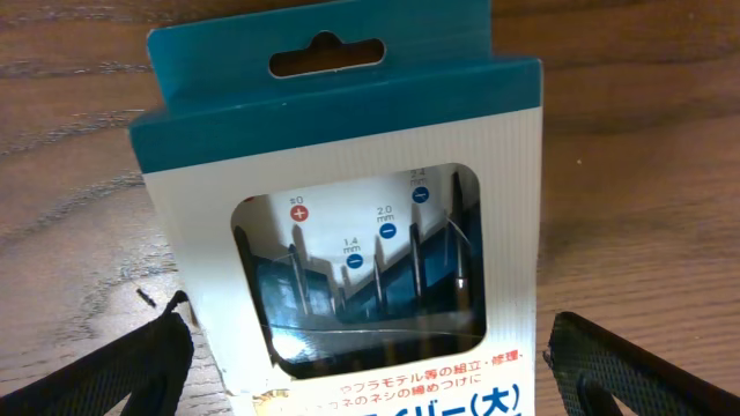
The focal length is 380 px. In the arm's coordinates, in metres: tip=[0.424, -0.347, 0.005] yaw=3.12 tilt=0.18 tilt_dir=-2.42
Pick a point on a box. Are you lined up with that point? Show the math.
Box: pixel (342, 178)
Going straight down, the gripper lands at: (365, 343)
Offset right in the picture ≈ -0.005 m
Offset up in the picture ≈ 0.046 m
Picture right, in the arm's axes = (cos(yaw), sin(yaw)) = (cos(3.12), sin(3.12)) = (-1.000, 0.022)
Picture up, in the arm's axes = (-sin(yaw), cos(yaw)) = (-0.022, -1.000)
Move = offset right × picture right + offset up × picture up = -0.005 × (-1.000, 0.022) + 0.046 × (-0.022, -1.000) = (0.004, -0.046) m
New position = tip + move = (0.424, -0.347) + (0.004, -0.046) = (0.428, -0.393) m
Length of the move = √(0.004² + (-0.046)²) = 0.046 m
Lined up (within 0.02 m)? 0.046 ≥ 0.02, so no
